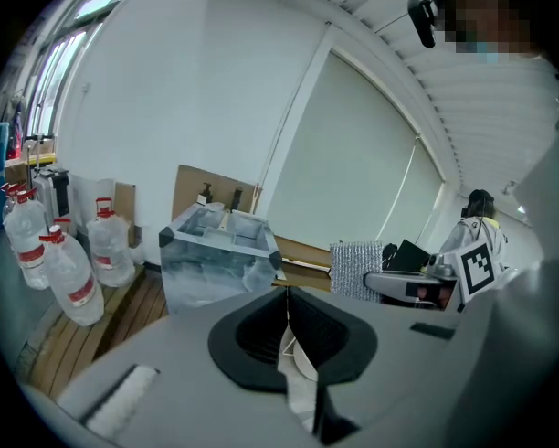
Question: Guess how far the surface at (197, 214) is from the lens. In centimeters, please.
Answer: 77.4

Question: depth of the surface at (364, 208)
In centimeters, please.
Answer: 149.9

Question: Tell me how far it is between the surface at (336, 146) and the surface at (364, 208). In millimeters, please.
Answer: 826

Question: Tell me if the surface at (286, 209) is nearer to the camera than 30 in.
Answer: No.

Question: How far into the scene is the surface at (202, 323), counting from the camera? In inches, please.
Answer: 2.3

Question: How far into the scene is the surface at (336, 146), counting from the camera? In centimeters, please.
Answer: 113.7

